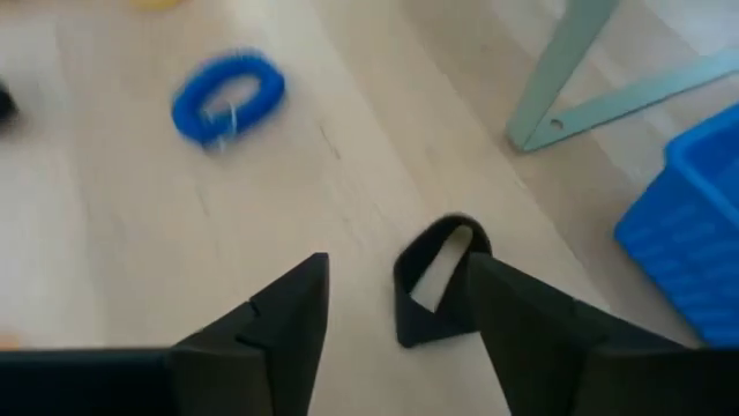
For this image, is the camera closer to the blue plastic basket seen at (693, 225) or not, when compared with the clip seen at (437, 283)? yes
